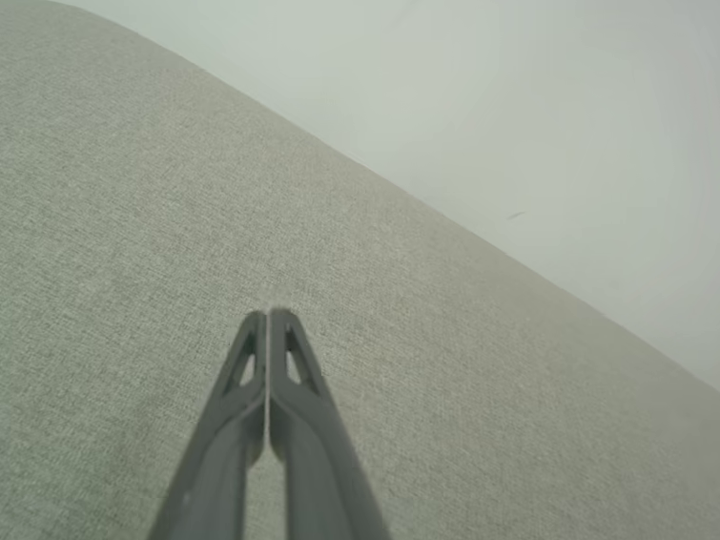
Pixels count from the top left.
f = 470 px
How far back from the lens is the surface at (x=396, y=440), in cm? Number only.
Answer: 20.9
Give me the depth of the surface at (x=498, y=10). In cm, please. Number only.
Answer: 55.4
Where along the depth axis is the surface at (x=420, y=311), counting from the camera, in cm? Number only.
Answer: 29.0
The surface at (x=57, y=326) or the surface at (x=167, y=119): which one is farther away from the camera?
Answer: surface at (x=167, y=119)
